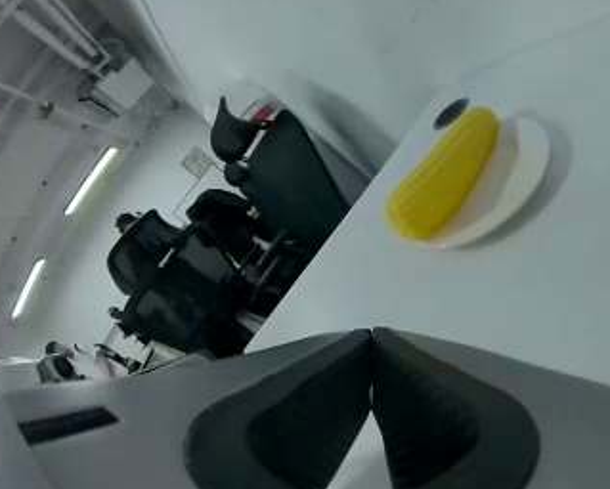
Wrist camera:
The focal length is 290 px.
What's the camera's distance to the corn at pixel (442, 170), in cm?
=> 22.6
How far away from the viewer does the plate at pixel (528, 167) sit, in cm?
=> 17.8
Which lies at the greater depth: the spot at (152, 67) or the spot at (379, 249)?
=> spot at (152, 67)
